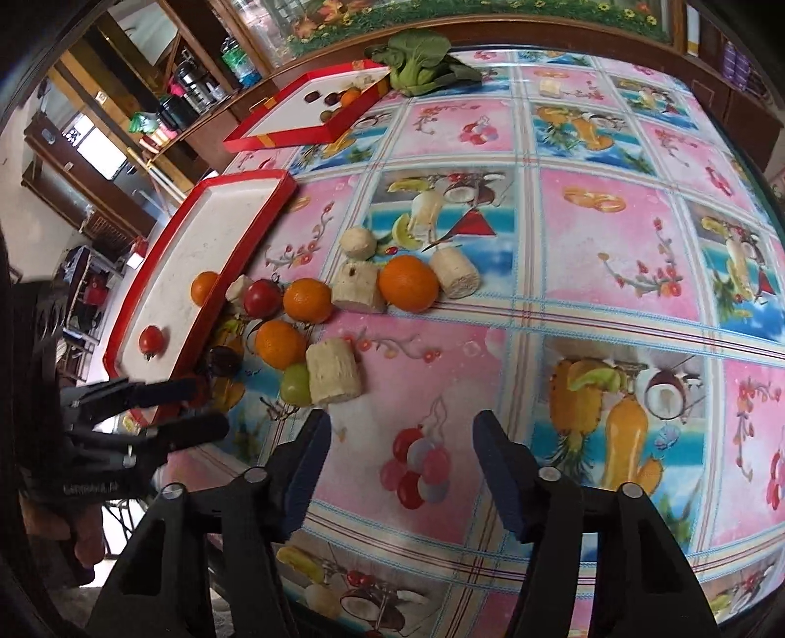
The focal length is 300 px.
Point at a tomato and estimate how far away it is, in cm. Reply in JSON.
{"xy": [151, 339], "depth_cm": 24.0}
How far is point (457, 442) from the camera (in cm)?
15.6
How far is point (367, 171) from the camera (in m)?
0.267
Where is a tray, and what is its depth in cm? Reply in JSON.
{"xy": [268, 127], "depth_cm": 40.2}
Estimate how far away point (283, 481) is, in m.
0.073
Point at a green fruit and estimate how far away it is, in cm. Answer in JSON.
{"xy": [295, 390], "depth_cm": 17.5}
